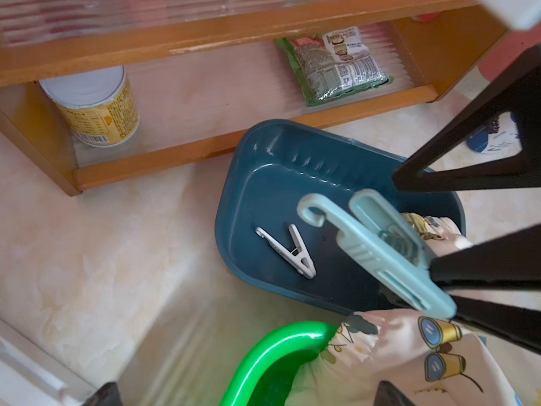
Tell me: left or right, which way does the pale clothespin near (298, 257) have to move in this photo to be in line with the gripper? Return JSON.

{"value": "left"}

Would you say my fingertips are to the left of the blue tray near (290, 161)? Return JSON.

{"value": true}

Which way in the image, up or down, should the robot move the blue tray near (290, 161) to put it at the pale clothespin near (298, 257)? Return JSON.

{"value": "down"}

